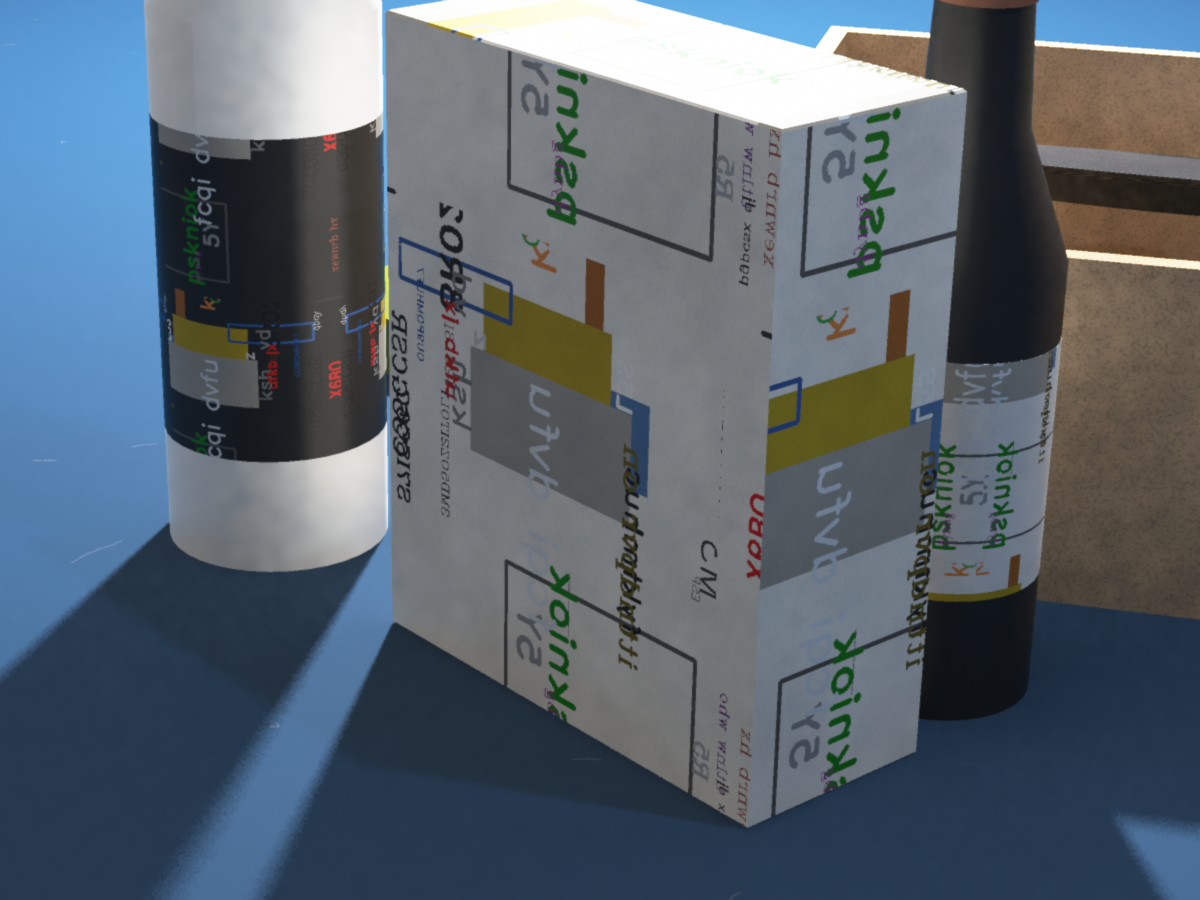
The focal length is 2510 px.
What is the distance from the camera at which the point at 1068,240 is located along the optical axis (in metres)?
1.09

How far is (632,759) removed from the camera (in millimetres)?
730

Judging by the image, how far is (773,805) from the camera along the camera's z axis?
701mm

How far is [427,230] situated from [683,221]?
11.5 cm

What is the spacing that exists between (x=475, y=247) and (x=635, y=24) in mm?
79

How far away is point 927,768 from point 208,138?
0.974 feet

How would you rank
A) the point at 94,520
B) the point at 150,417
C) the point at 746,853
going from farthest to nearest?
the point at 150,417 > the point at 94,520 > the point at 746,853

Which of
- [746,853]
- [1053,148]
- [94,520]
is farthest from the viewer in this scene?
[1053,148]

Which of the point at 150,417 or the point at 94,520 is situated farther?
the point at 150,417

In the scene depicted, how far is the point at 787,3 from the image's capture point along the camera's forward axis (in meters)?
1.68

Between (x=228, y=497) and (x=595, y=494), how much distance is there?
17.4cm

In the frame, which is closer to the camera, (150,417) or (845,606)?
(845,606)

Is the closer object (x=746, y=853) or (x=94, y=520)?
(x=746, y=853)

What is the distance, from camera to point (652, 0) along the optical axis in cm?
168.4

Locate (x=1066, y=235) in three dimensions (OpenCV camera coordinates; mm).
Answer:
(203, -93, 1088)

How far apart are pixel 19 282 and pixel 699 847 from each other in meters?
0.55

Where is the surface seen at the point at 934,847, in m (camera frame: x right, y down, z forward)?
(0.092, 0.110, 0.690)

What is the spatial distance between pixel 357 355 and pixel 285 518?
60mm

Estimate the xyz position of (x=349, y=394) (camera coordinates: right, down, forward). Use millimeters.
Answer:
(-83, -18, 834)

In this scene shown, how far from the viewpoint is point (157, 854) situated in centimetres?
67.9

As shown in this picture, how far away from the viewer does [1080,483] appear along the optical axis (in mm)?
818

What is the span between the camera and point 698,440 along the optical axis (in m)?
0.67

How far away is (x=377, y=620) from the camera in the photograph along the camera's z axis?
0.81m
